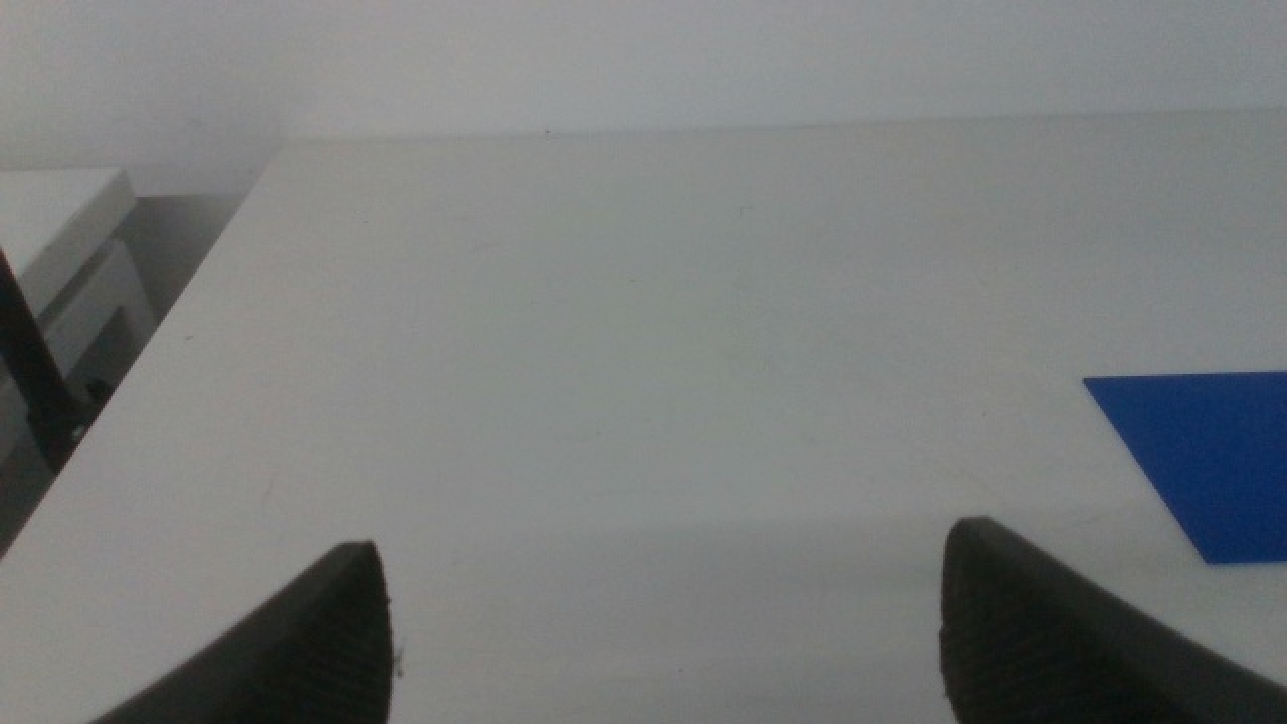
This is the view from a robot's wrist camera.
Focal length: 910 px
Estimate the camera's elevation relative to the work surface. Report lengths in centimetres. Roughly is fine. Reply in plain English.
The camera is at 22 centimeters.
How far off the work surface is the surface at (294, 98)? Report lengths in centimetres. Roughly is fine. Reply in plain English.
It's 3 centimeters up.
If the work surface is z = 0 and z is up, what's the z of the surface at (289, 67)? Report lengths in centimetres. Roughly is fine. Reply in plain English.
It's 5 centimeters up.
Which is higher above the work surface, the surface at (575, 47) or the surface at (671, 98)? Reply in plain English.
It's the surface at (575, 47).
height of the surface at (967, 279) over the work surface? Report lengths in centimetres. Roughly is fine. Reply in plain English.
Its height is 0 centimeters.
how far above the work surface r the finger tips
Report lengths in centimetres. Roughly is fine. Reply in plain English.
The tips are 13 centimeters up.
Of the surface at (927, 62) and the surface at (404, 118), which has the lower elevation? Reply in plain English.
It's the surface at (404, 118).
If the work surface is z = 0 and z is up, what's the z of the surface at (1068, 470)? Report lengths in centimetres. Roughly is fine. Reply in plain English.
It's 0 centimeters up.
